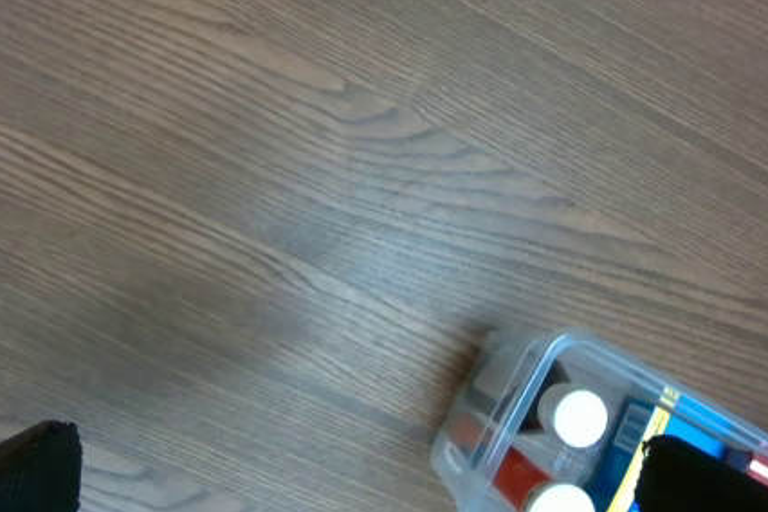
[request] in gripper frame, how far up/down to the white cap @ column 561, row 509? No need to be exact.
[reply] Down: 6 in.
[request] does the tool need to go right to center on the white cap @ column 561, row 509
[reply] Yes.
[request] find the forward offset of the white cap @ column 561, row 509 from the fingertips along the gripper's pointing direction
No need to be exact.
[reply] Roughly 5 in.
